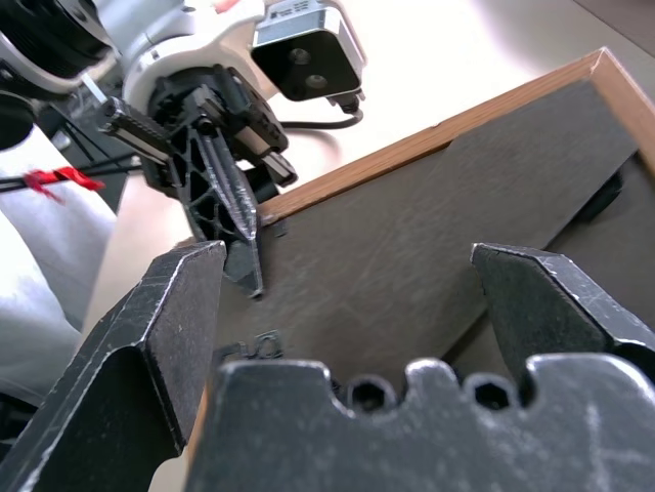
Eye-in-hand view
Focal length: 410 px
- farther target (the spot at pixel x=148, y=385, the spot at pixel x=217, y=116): the spot at pixel x=217, y=116
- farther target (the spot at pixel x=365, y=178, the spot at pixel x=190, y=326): the spot at pixel x=365, y=178
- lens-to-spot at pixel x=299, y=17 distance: 6 inches
